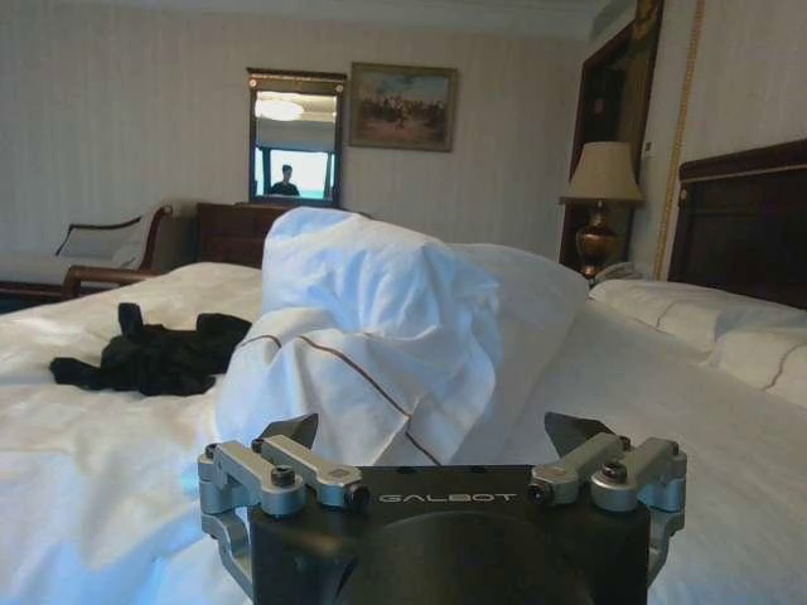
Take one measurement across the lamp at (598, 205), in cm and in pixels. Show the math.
Real span ≈ 61.4 cm
Edges: (578, 254), (626, 142)
Apparent span = √((626 - 578)² + (254 - 142)²) = 122 px
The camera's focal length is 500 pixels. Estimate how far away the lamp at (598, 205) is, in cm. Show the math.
Depth = focal length · real span / apparent span = 500 · 61.4 / 122 = 251.6 cm
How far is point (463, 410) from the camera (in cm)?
51.7
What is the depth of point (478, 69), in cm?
374.1
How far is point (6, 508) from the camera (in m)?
0.432
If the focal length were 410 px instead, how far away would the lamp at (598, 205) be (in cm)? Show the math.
Depth = focal length · real span / apparent span = 410 · 61.4 / 122 = 206.3 cm
